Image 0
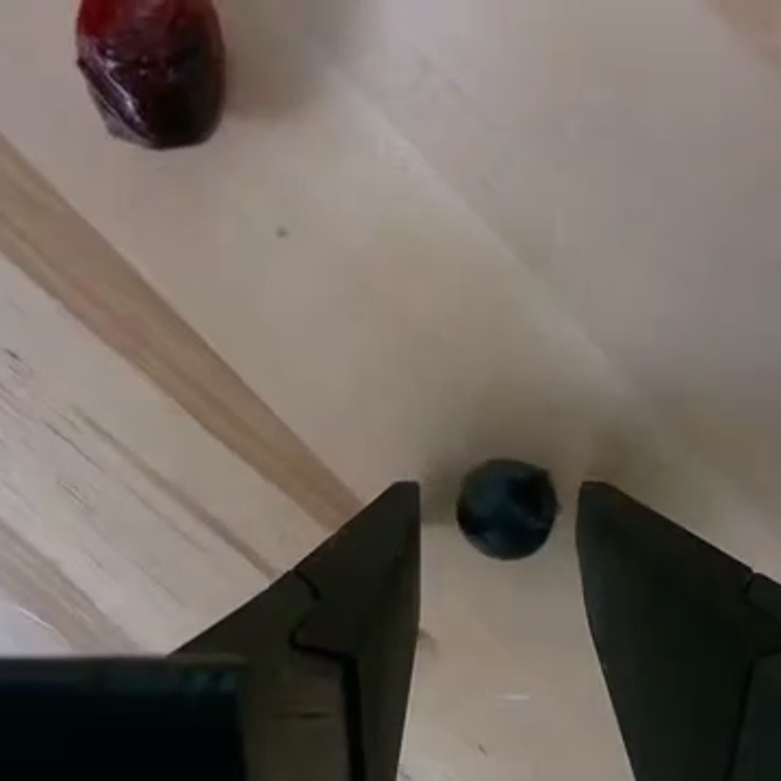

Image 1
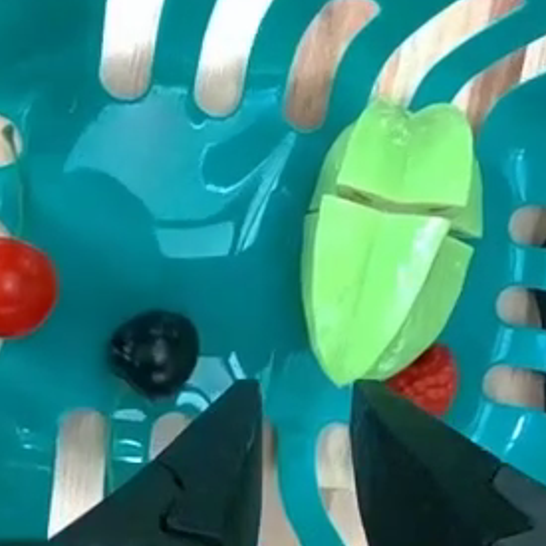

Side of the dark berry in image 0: right.
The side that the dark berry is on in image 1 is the left.
